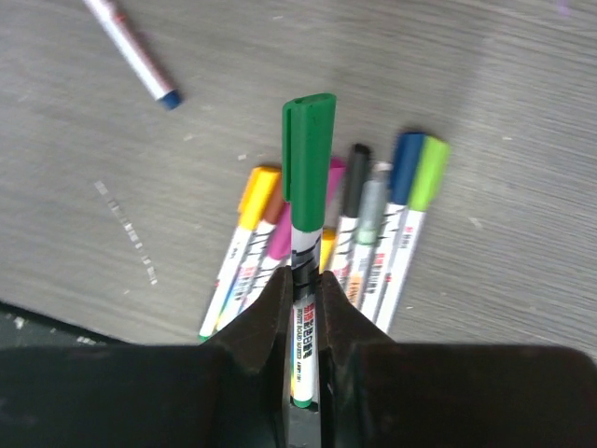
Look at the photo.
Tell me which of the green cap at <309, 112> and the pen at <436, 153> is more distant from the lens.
The pen.
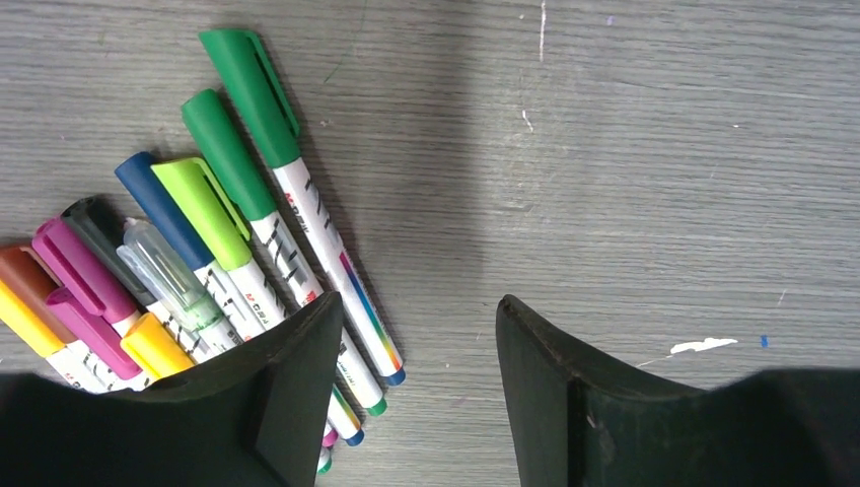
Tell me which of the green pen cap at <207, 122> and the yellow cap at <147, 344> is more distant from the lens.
The yellow cap.
